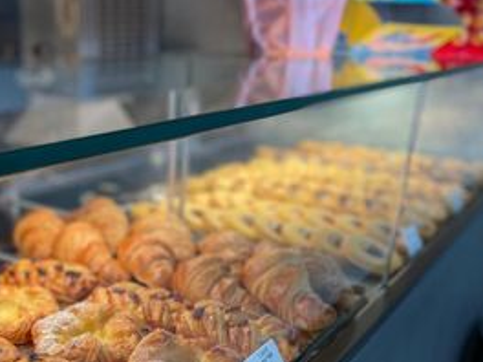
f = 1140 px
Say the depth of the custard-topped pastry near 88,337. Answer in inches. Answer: 37 in.
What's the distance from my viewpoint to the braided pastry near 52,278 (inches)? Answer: 42 in.
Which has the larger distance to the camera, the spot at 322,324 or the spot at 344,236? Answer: The spot at 344,236.
